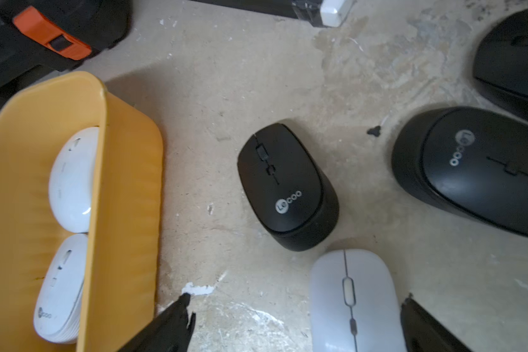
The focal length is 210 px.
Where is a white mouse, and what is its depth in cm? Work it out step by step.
Pixel: (69, 185)
Edge pixels: (66, 229), (76, 133)
Apparent size = √((76 - 66)² + (229 - 133)²) = 97 px
Actual size ≈ 9.9 cm
Distance from the camera = focal length × actual size / apparent size = 210 × 9.9 / 97 = 21.4 cm
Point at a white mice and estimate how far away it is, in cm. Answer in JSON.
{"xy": [359, 349], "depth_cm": 13.2}
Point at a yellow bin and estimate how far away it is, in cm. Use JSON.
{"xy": [69, 103], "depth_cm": 21.4}
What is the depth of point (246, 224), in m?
0.188
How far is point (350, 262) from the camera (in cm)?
14.5
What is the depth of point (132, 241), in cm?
17.8
